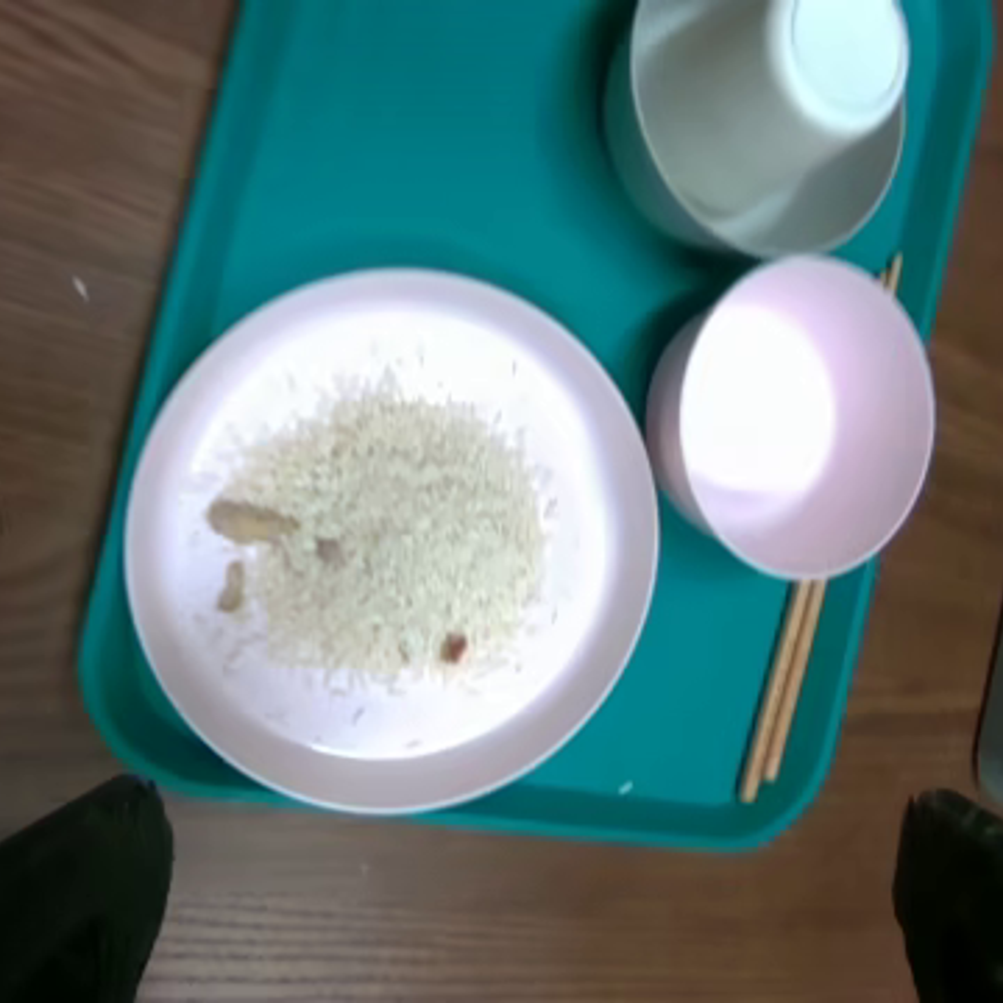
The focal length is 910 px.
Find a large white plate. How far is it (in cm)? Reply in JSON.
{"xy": [363, 748], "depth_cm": 32.2}
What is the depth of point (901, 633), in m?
0.427
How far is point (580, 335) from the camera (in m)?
0.350
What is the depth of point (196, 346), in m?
0.295
